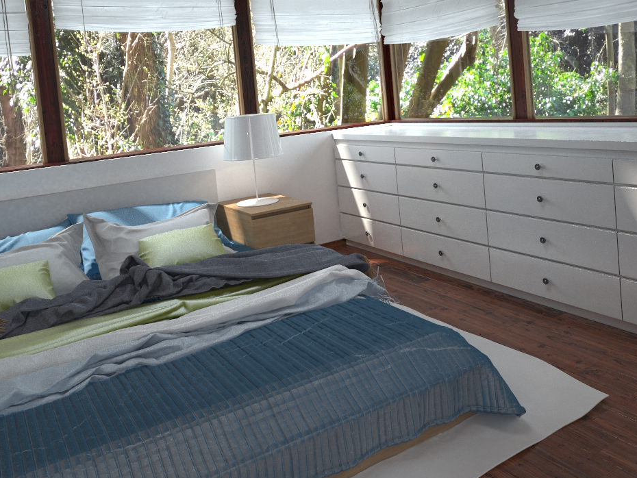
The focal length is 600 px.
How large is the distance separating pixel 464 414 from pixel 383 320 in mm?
429

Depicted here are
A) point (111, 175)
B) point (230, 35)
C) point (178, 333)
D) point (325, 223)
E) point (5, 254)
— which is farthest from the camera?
point (325, 223)

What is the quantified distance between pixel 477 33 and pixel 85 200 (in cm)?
285

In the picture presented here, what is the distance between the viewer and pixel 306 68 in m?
4.54

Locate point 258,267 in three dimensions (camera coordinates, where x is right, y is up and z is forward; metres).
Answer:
(-0.28, -0.13, 2.83)

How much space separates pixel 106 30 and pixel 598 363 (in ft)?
10.9

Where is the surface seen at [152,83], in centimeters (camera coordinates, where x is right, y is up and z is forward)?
(-113, 105, 395)

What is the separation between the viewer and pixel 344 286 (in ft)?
8.91

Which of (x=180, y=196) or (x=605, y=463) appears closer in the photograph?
(x=605, y=463)

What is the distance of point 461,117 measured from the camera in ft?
14.3

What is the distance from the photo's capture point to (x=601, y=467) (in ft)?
6.53

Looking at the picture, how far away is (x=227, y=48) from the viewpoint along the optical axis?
418 cm

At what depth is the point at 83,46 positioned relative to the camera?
3.68 metres

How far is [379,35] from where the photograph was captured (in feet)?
15.7

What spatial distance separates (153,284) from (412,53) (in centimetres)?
297

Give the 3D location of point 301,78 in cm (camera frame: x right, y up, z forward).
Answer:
(-13, 124, 453)

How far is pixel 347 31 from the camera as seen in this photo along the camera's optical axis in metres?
4.61

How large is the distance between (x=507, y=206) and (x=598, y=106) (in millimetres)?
865

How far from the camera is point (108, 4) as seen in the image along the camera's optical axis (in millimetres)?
3666

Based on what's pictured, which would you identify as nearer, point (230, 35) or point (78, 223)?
point (78, 223)

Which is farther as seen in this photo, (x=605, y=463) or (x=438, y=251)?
(x=438, y=251)

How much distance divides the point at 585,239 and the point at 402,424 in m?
1.41

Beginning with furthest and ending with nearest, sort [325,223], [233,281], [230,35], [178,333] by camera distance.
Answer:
[325,223] → [230,35] → [233,281] → [178,333]
